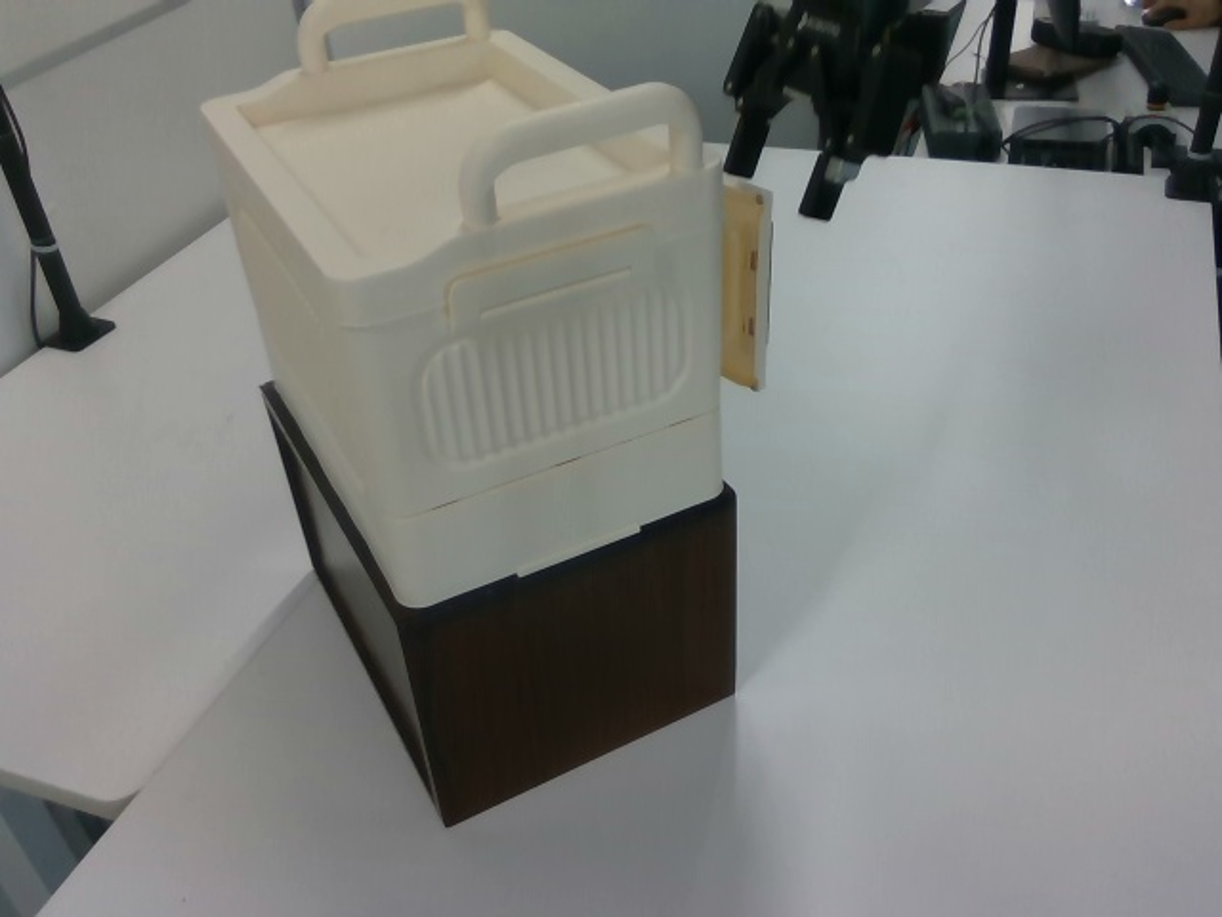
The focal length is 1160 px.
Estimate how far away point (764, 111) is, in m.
0.76
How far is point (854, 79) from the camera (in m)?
0.69
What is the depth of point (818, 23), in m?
0.69
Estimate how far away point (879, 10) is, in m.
0.66
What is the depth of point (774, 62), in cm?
71.8
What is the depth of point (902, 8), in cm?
67.4
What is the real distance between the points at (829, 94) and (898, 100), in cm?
4.1
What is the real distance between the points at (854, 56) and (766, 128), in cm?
10.4
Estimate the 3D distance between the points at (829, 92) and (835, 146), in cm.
3.3
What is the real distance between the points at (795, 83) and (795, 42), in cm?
2.3
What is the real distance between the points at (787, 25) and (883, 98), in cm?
10.3
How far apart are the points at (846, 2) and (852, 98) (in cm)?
5.8
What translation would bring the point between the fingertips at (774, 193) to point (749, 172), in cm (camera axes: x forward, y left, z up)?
3.5, 1.2, 2.2
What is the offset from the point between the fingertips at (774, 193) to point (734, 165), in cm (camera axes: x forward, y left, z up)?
2.7, 2.3, 2.5
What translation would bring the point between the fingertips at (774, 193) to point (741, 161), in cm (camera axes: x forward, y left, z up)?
2.9, 1.7, 2.8
